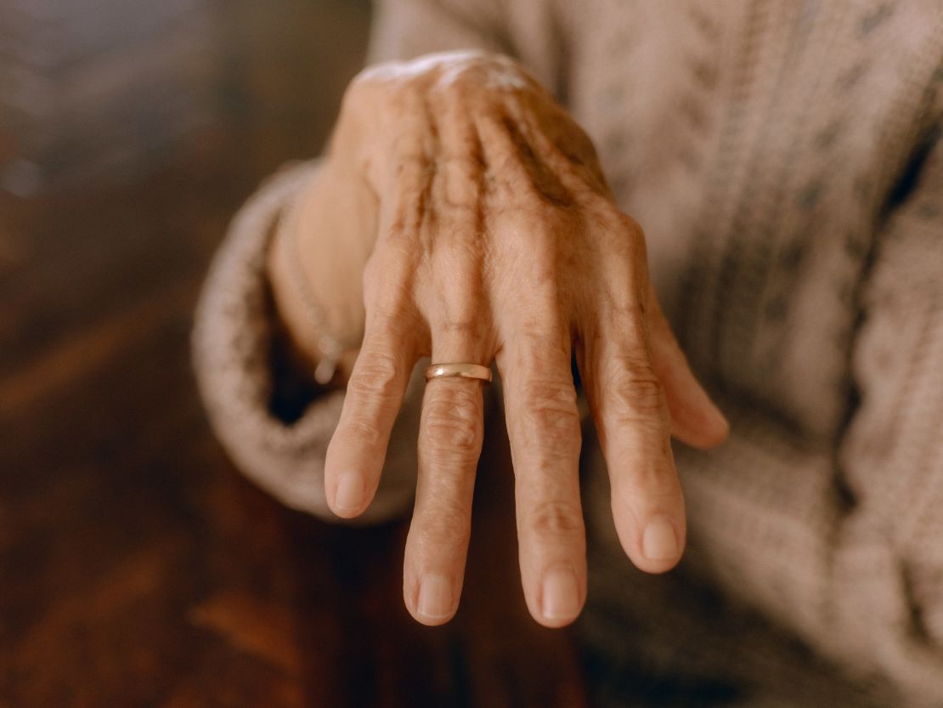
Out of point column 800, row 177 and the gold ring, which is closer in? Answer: The gold ring.
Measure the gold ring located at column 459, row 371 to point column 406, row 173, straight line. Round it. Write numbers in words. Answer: Seven centimetres.
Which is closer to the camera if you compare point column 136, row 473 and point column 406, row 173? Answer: Point column 406, row 173.
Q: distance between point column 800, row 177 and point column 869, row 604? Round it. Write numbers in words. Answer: Sixteen centimetres.
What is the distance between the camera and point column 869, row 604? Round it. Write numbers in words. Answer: Thirty-two centimetres.
